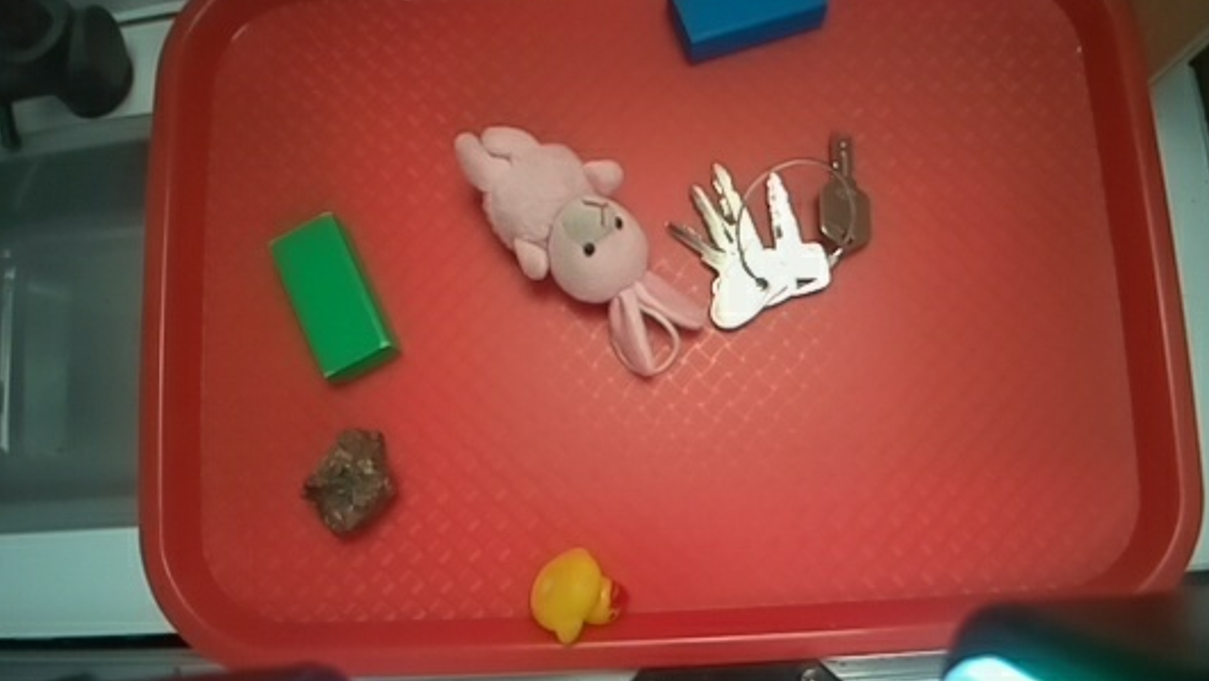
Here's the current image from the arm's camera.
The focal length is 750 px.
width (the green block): 3.0 cm
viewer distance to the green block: 28.7 cm
